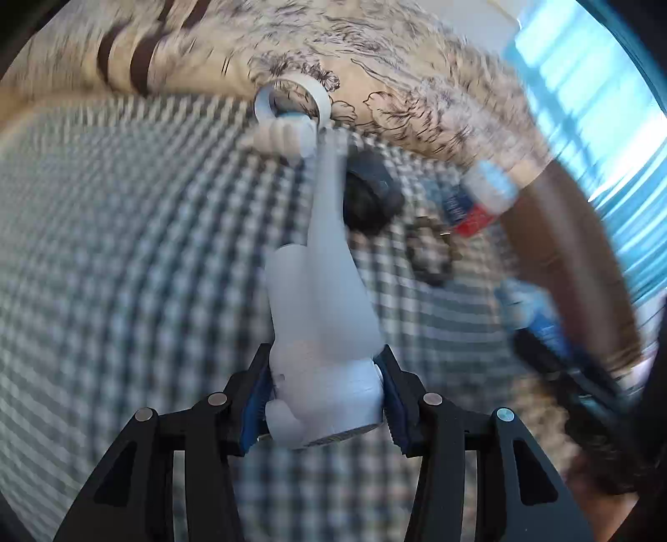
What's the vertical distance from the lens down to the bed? ~15.3 centimeters.
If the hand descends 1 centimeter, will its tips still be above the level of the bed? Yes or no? Yes.
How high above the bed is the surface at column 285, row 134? ~3.6 centimeters.
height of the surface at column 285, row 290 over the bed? ~5.8 centimeters.
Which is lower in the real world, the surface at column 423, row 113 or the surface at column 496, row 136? The surface at column 423, row 113.
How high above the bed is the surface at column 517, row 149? ~10.2 centimeters.
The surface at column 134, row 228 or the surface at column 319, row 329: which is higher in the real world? The surface at column 319, row 329.
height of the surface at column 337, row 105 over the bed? ~3.7 centimeters.
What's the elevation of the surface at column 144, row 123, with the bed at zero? ~0.0 centimeters.
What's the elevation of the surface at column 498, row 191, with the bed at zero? ~7.6 centimeters.
